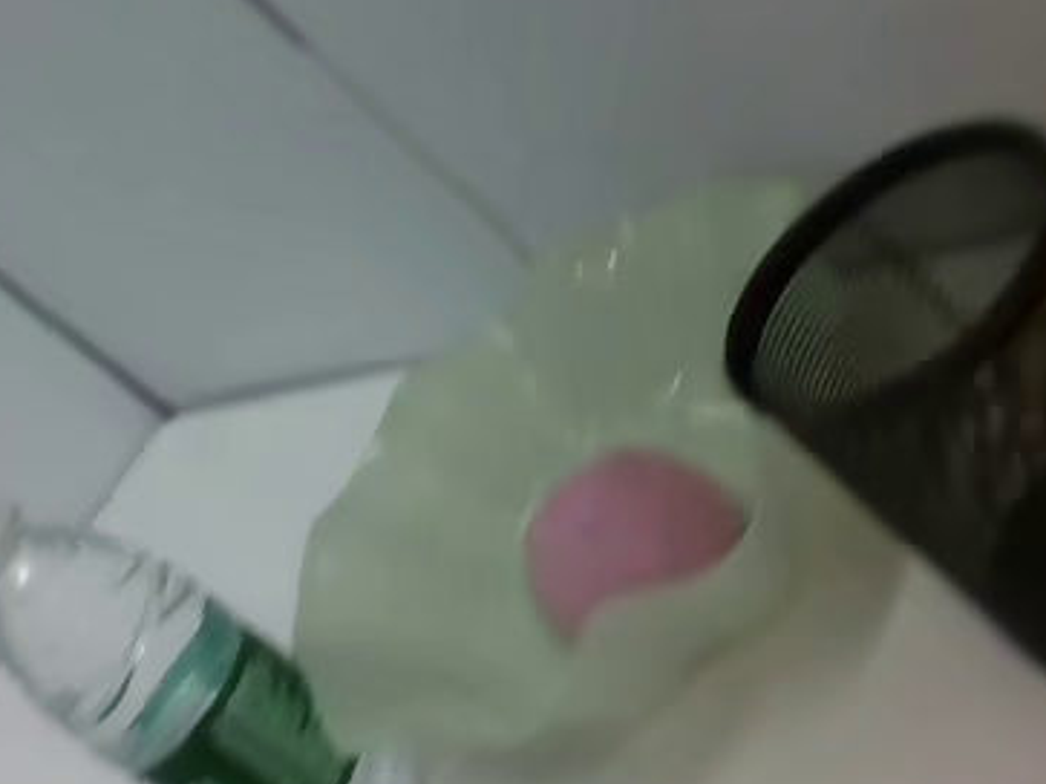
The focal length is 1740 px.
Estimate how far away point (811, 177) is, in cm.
54.4
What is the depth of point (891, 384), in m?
0.33
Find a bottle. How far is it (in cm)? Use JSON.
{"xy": [108, 632], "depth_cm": 51.0}
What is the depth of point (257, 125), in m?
0.69
